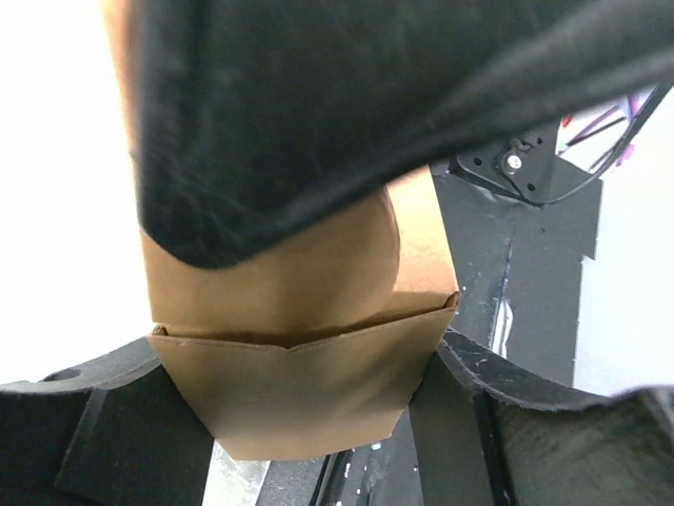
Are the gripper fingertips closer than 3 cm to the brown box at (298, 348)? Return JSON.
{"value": false}
